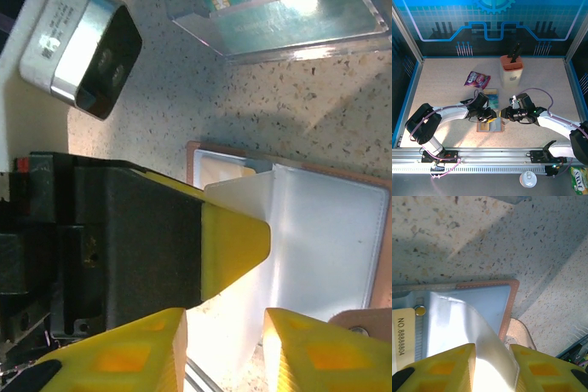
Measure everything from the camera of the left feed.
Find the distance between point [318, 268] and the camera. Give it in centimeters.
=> 15.9 centimeters
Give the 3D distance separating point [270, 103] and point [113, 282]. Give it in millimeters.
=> 127 millimeters
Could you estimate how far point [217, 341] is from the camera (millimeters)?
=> 258 millimeters
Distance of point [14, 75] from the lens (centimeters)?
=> 12.3 centimeters
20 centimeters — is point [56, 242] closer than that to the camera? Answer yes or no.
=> yes
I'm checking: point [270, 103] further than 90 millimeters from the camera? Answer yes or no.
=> yes
